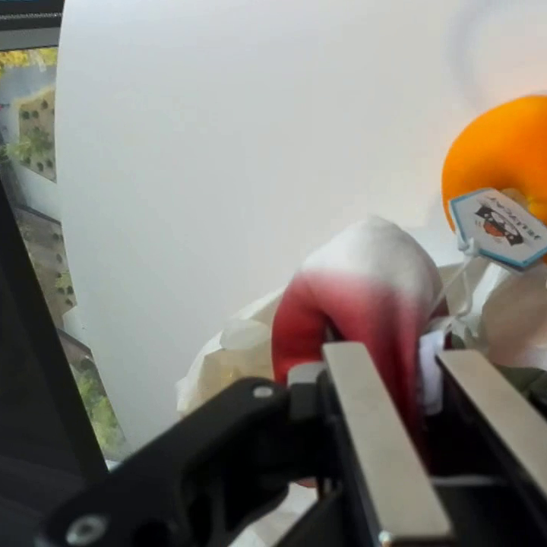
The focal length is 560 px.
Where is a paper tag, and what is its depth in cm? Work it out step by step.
Pixel: (494, 221)
Edge pixels: (458, 197), (538, 260)
Apparent span = √((538 - 458)² + (260 - 197)²) = 102 px
Physical span ≈ 4.0 cm
Depth = focal length × physical span / apparent span = 560 × 4.0 / 102 = 22.0 cm
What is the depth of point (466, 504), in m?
0.086
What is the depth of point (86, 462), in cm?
124.0
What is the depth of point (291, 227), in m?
0.394
